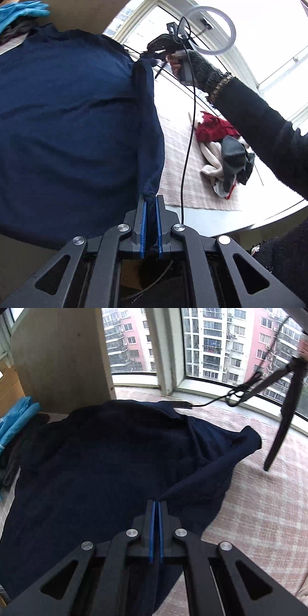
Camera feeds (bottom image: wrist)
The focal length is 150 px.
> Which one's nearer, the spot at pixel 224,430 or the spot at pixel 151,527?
spot at pixel 151,527
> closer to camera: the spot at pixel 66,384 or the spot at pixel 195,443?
spot at pixel 195,443
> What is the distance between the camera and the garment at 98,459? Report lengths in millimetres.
221
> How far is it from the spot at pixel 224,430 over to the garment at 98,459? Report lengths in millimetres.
207
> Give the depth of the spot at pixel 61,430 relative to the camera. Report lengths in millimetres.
265
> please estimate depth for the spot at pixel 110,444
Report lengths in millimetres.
231
